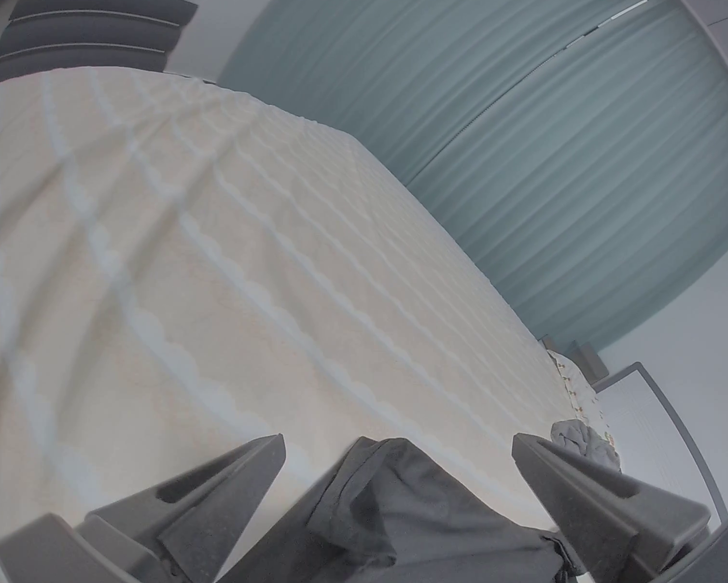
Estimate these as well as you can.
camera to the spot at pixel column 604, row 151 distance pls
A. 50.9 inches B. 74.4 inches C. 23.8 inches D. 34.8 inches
D
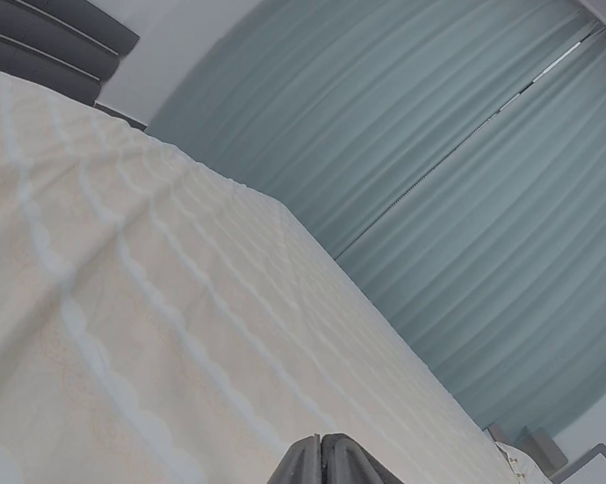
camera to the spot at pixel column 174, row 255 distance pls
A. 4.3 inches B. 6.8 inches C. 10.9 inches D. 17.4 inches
C
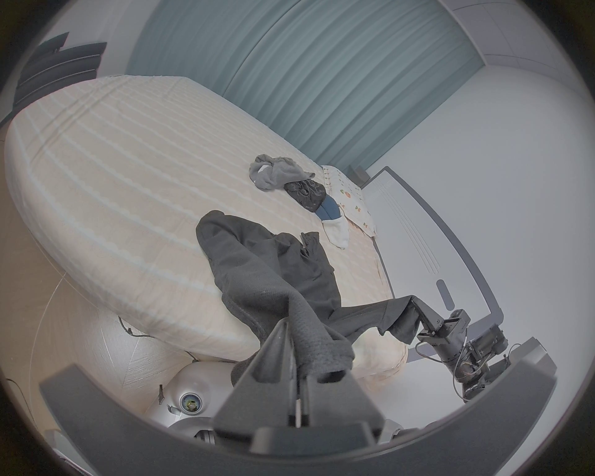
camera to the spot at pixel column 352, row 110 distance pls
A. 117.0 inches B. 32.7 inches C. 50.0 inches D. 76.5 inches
C
